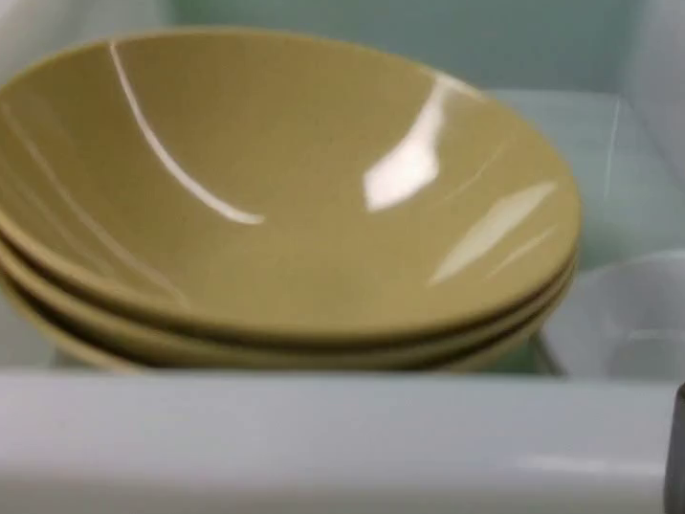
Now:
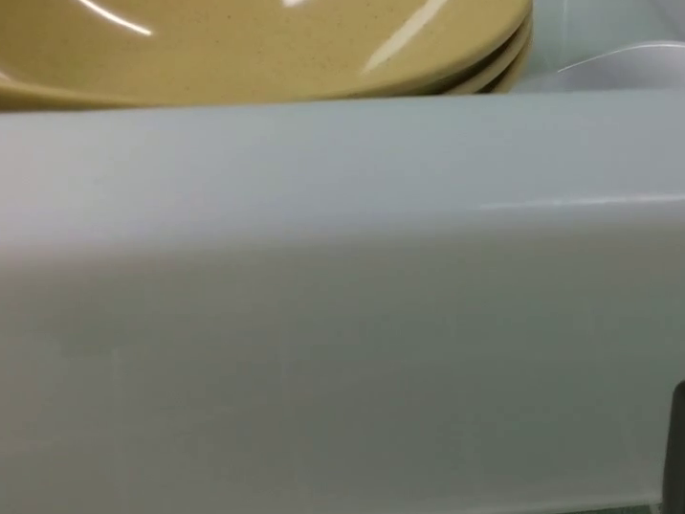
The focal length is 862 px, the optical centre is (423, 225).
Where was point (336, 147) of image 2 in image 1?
[419, 443]
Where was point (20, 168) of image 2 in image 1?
[200, 448]
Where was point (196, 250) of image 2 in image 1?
out of view
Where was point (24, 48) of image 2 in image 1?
[146, 233]
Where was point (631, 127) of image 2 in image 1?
[636, 439]
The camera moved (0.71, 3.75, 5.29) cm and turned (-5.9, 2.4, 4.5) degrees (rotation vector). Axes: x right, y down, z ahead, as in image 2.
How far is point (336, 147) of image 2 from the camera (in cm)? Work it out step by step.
Same point in image 1: (419, 443)
Lens distortion: small
Without the rotation = (419, 443) rotated by (5.9, -2.4, -4.5) degrees = (397, 352)
Disparity in y = 352 − 147 = 205 px
Pixels from centre = 352 − 225 = 127 px
Depth = (focal length × move down − pixels from centre × move ahead) ÷ disparity = (862 × 3.75 − 127 × 5.29) ÷ 205 = (3232.5 − 671.83) ÷ 205 = 2560.67 ÷ 205 = 12.5 cm
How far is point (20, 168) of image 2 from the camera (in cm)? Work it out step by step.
Same point in image 1: (200, 448)
Lens distortion: small
Without the rotation = (200, 448) rotated by (5.9, -2.4, -4.5) degrees = (181, 375)
Disparity in y = 375 − 168 = 207 px
Pixels from centre = 375 − 225 = 150 px
Depth = (focal length × move down − pixels from centre × move ahead) ÷ disparity = (862 × 3.75 − 150 × 5.29) ÷ 207 = (3232.5 − 793.5) ÷ 207 = 2439 ÷ 207 = 11.8 cm
